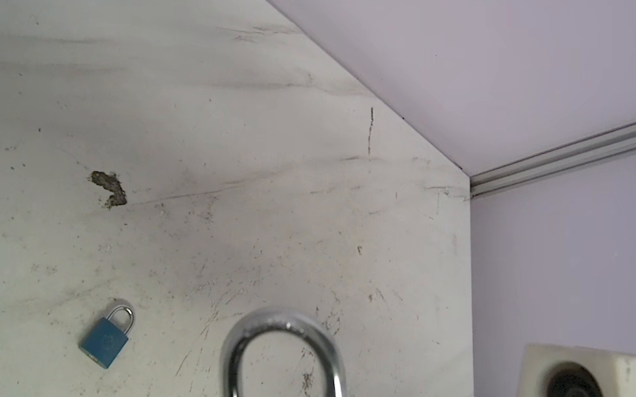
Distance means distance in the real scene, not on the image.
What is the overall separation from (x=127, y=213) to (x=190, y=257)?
0.062 m

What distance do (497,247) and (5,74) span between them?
2.424 feet

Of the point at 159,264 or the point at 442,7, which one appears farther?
the point at 442,7

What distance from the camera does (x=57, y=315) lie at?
0.935 ft

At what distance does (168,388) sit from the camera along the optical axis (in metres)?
0.326

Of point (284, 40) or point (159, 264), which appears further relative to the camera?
point (284, 40)

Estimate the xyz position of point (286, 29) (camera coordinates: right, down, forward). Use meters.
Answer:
(-0.039, -0.184, 0.539)

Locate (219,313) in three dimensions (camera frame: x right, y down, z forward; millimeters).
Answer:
(-88, 96, 378)

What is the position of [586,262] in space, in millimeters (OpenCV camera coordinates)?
(401, 94, 688)

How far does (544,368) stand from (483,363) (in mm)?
651

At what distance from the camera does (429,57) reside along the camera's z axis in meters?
0.616

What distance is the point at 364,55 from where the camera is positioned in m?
0.619

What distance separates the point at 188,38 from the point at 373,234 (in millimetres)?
304

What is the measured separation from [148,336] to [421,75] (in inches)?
19.35

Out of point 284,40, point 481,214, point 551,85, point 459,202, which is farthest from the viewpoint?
point 481,214

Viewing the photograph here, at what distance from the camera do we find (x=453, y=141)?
75.9 centimetres

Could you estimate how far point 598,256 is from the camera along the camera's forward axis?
67.9 centimetres

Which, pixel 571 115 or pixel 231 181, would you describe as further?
pixel 571 115

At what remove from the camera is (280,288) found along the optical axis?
435mm

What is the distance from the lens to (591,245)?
2.270 ft

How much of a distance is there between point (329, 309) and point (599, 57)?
453 millimetres

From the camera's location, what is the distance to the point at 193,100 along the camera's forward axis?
0.416m

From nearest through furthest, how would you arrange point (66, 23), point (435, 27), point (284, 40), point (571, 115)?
point (66, 23), point (284, 40), point (435, 27), point (571, 115)
